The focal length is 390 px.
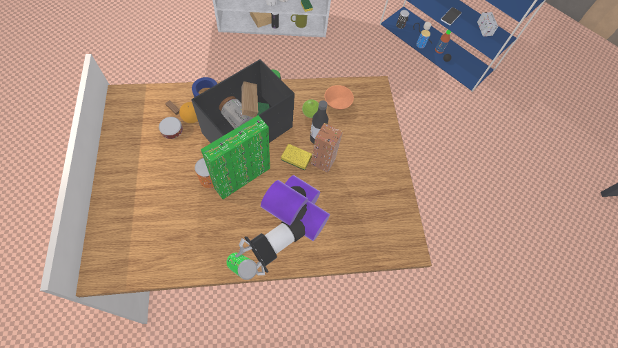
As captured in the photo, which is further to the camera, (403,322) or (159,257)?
(403,322)

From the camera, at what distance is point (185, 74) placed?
2642 millimetres

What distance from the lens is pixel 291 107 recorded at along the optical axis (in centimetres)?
146.6

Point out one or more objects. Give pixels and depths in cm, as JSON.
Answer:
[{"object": "box", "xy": [238, 157], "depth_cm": 126.9}, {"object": "block", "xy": [249, 99], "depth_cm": 140.1}, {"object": "can", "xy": [170, 128], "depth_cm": 151.8}]

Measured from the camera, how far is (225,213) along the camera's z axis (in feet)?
4.654

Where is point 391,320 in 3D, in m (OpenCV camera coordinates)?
(0.427, 0.756, 2.039)

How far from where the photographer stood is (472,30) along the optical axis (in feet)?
8.451

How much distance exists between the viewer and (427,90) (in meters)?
2.728

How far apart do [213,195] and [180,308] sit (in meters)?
0.866

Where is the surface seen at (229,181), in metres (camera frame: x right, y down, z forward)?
(-0.276, 0.027, 1.364)

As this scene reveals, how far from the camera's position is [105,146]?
59.21 inches

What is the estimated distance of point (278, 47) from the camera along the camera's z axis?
2.802 m

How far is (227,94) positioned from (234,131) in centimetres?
30.8

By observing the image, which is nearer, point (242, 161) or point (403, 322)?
point (242, 161)

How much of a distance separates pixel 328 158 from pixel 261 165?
0.810ft

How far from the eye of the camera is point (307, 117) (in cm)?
160.1

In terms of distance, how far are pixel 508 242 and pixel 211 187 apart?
1.758 metres

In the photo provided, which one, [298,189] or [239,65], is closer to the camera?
[298,189]
